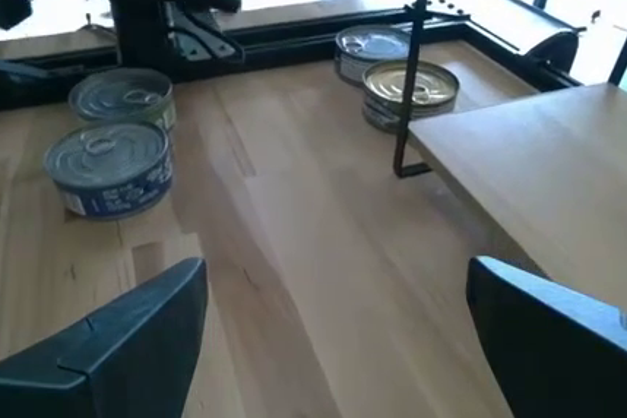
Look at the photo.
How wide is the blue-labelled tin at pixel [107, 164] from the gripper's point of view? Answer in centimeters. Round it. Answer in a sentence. The span of the blue-labelled tin at pixel [107, 164] from edge to edge is 8 cm.
